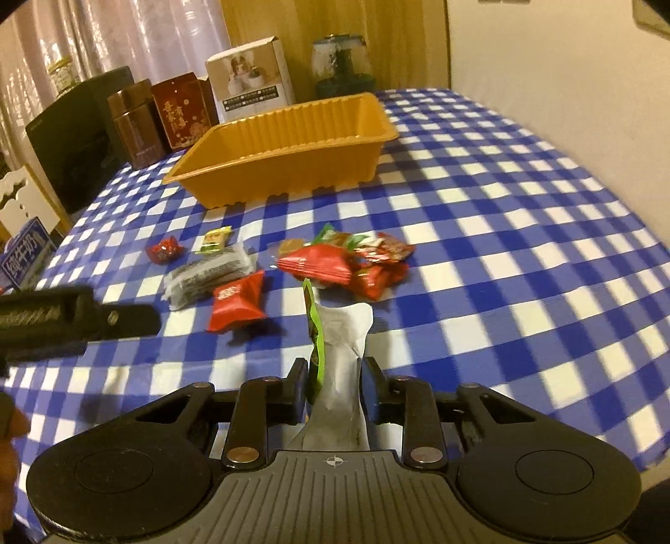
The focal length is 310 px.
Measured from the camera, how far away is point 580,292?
19.8 cm

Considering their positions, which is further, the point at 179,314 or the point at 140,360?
the point at 179,314

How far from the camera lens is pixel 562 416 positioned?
142 millimetres

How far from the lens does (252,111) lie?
1.723 feet

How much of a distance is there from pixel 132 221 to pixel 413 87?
0.691 m

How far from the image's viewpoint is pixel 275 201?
0.354 meters

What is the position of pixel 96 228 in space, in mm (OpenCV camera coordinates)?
(-403, -103, 412)

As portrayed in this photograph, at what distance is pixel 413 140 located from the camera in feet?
1.395

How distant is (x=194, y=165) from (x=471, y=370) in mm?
407

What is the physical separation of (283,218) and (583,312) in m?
0.299

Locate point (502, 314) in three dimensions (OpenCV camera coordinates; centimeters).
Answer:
(12.0, 1.8, 20.2)

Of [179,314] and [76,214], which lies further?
[76,214]

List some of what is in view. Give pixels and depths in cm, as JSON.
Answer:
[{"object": "green-edged white packet", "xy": [341, 356], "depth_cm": 13.4}, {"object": "empty orange tray", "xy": [293, 168], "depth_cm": 32.5}]

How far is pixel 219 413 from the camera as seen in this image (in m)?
0.084

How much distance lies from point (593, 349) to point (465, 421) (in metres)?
0.174

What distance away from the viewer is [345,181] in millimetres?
350

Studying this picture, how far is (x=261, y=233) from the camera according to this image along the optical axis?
31.4 centimetres

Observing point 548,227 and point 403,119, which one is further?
point 403,119
